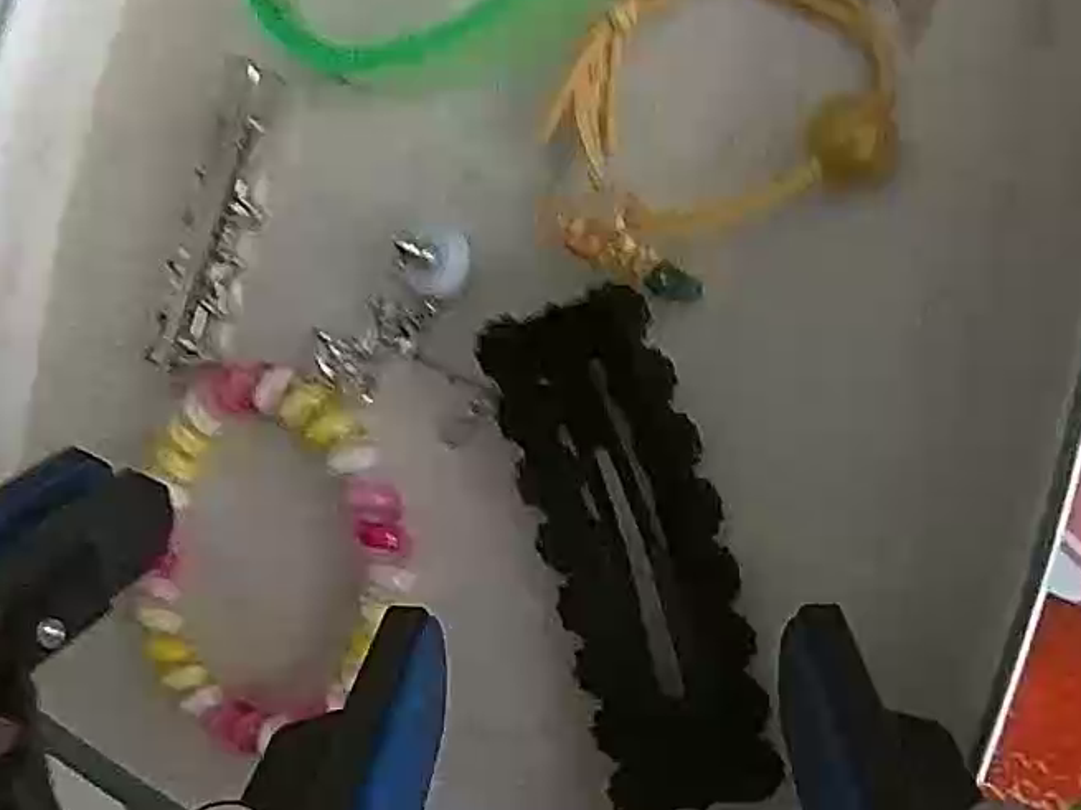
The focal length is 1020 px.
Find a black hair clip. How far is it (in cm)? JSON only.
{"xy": [619, 495], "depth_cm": 15.2}
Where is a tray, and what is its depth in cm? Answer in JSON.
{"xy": [885, 362], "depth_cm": 14.2}
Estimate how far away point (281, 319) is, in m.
0.179
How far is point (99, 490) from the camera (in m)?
0.162
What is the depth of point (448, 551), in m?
0.165
